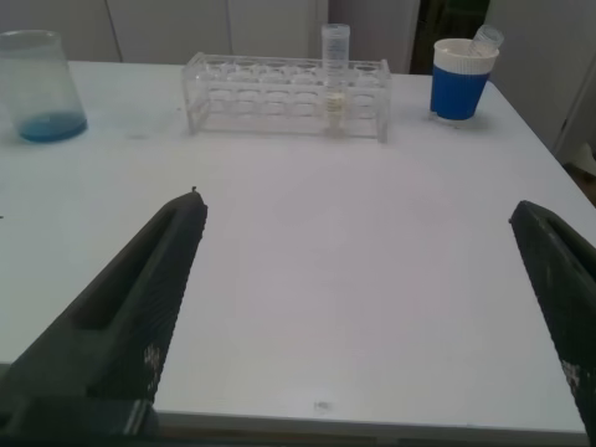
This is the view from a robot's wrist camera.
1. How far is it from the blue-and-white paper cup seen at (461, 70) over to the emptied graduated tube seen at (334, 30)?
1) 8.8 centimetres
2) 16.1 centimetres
2)
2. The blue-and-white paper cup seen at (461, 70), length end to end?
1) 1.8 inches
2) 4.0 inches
2)
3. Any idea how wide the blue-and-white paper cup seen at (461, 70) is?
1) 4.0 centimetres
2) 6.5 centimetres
2)
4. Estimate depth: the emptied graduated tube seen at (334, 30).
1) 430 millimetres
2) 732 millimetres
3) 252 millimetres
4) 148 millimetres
1)
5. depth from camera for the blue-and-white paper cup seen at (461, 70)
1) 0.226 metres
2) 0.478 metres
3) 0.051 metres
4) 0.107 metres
2)
